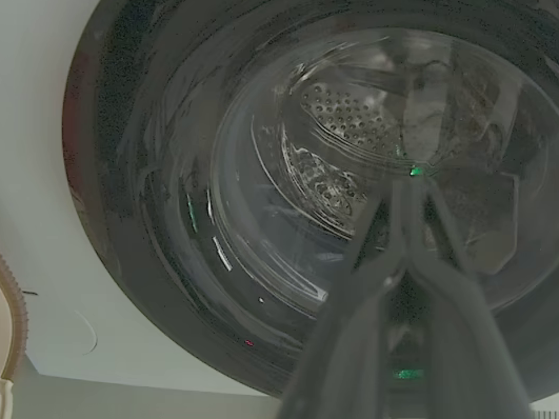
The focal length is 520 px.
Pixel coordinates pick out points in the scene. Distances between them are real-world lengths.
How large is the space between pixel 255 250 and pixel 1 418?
0.250 metres

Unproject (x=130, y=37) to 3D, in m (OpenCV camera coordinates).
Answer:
(-0.098, -0.116, 0.371)

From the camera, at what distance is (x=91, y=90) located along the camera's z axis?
1.332 feet

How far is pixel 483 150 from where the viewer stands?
41.2cm

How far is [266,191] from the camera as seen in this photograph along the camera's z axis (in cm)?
50.0

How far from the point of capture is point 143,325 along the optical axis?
2.099 ft

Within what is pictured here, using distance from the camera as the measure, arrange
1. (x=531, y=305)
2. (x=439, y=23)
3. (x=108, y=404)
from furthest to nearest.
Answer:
(x=108, y=404)
(x=531, y=305)
(x=439, y=23)

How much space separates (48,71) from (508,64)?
0.354m

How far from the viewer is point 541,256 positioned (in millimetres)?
420

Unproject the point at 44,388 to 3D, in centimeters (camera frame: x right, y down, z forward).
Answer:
(-30.8, 24.1, 81.7)

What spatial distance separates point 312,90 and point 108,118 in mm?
151

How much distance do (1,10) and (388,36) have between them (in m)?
0.289

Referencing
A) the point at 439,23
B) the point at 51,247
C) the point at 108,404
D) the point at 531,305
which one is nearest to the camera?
the point at 439,23

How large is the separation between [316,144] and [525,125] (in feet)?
0.603

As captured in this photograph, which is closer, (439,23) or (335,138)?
(439,23)

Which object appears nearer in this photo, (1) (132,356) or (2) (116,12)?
(2) (116,12)

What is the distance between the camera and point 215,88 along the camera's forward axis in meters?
0.399

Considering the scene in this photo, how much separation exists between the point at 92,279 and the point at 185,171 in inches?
8.61

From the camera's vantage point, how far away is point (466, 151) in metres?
0.419

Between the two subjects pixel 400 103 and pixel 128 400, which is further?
pixel 128 400

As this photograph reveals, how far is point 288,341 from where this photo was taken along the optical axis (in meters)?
0.536

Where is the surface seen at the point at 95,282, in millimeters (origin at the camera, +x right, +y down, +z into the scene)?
(-186, 74, 611)

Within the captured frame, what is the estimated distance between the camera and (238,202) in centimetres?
49.0
